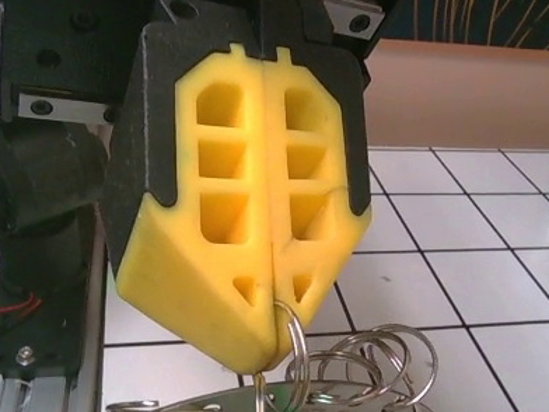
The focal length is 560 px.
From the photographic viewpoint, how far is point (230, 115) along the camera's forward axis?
0.393 ft

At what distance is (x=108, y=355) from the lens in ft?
1.291

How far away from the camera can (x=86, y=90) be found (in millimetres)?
147

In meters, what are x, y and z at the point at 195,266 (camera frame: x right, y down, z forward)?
(-0.015, 0.011, 0.102)

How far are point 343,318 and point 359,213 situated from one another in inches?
13.79

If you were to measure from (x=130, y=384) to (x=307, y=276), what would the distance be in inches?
11.94

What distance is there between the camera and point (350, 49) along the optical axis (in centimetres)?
17.0

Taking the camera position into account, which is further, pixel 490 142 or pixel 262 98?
pixel 490 142

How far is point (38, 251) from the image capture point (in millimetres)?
383

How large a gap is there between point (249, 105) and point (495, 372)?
393mm

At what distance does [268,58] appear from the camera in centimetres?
12.1

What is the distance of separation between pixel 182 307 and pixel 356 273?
0.409 m

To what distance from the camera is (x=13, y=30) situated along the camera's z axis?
0.125 m

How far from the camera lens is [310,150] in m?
0.122

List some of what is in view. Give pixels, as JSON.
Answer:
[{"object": "round ring", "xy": [290, 341]}]

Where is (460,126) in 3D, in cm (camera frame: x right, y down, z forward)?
(26.1, -11.0, 80.4)

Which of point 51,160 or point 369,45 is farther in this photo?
point 51,160

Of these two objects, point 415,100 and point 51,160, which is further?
point 415,100
